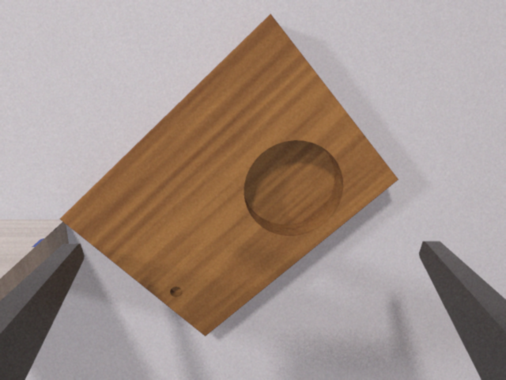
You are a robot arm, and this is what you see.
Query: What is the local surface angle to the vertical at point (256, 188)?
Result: 90°
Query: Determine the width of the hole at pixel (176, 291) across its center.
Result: 0.5 centimeters
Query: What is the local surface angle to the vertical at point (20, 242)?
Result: 0°
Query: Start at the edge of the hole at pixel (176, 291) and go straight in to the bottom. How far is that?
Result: 0.3 centimeters
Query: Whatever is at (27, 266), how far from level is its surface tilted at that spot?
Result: 90°
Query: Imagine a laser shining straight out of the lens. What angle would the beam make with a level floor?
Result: 71°
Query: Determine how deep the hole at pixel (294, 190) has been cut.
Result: 1.2 centimeters
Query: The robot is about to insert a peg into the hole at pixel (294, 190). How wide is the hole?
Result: 4.0 centimeters
